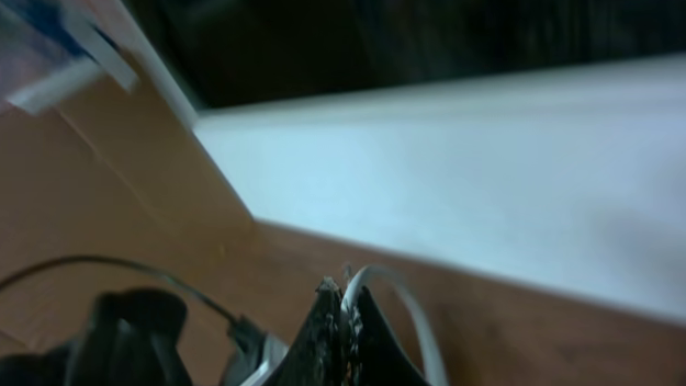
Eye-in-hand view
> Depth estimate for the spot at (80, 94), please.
31.1in.
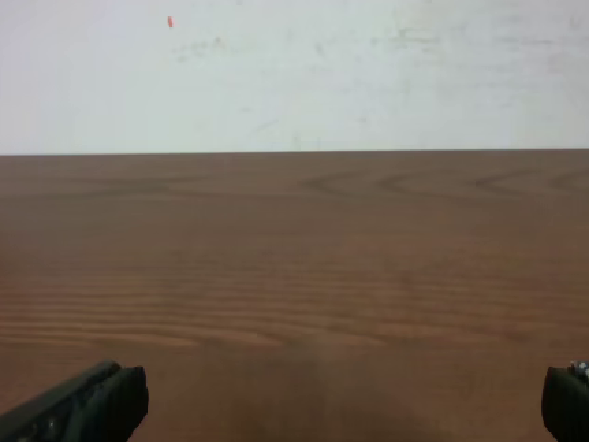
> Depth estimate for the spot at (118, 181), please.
22.5in.
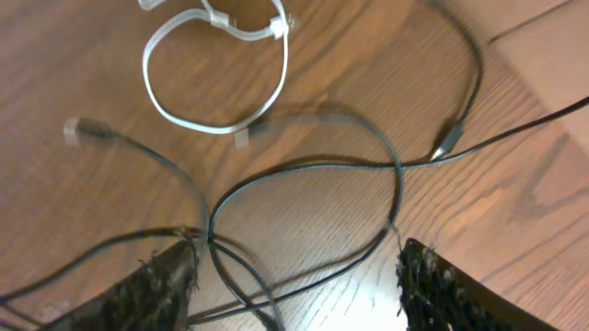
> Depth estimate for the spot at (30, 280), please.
10.5in.
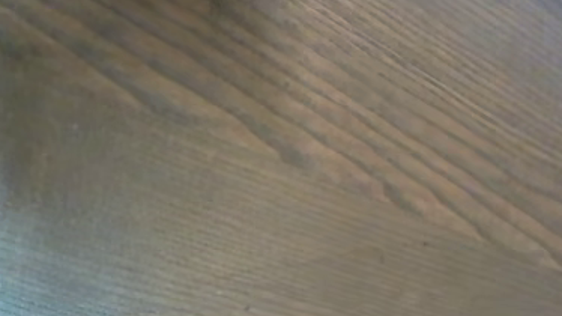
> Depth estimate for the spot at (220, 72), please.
10.8in.
